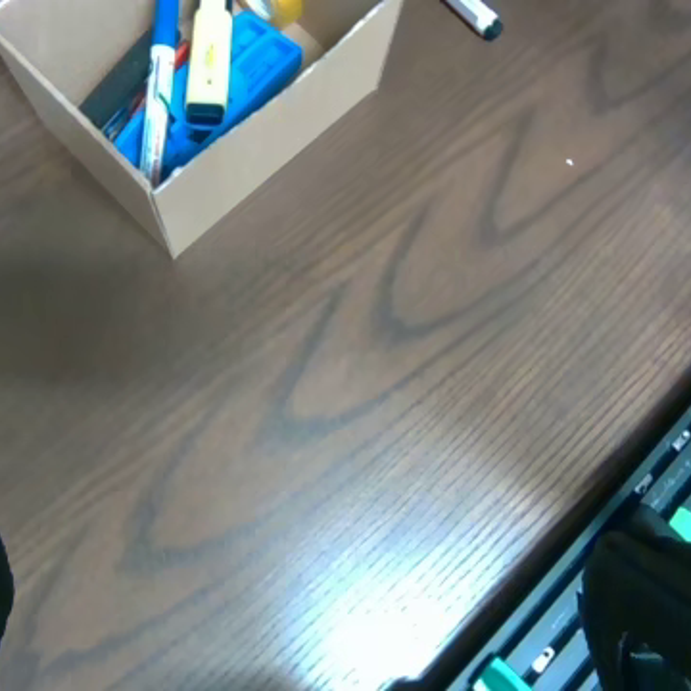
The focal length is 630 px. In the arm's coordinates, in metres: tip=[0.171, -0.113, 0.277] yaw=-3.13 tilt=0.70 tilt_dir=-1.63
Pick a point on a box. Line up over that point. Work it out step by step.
Box: at (62, 39)
Where the gripper would land: (262, 517)
Offset right in the image ≈ -0.127 m
Offset up in the image ≈ 0.281 m
Image right, in the arm's axes = (cos(yaw), sin(yaw)) = (cos(-3.13), sin(-3.13)) = (-1.000, -0.012)
Image up, in the arm's axes = (-sin(yaw), cos(yaw)) = (0.012, -1.000)
Move = offset right * image right + offset up * image up = -0.127 * (-1.000, -0.012) + 0.281 * (0.012, -1.000) = (0.130, -0.279) m
Goal = tip + move = (0.171, -0.113) + (0.130, -0.279) = (0.301, -0.392) m
Distance to move = sqrt(0.130^2 + (-0.279)^2) = 0.308 m
Already lined up (within 0.02 m)? 0.308 >= 0.02, so no
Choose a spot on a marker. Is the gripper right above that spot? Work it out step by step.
Marker: at (160, 83)
Where the gripper would land: (262, 517)
Offset right in the image ≈ -0.068 m
Offset up in the image ≈ 0.262 m
Image right, in the arm's axes = (cos(yaw), sin(yaw)) = (cos(-3.13), sin(-3.13)) = (-1.000, -0.012)
Image up, in the arm's axes = (-sin(yaw), cos(yaw)) = (0.012, -1.000)
Move = offset right * image right + offset up * image up = -0.068 * (-1.000, -0.012) + 0.262 * (0.012, -1.000) = (0.071, -0.261) m
Goal = tip + move = (0.171, -0.113) + (0.071, -0.261) = (0.242, -0.374) m
Distance to move = sqrt(0.071^2 + (-0.261)^2) = 0.270 m
Lined up (within 0.02 m)? 0.270 >= 0.02, so no
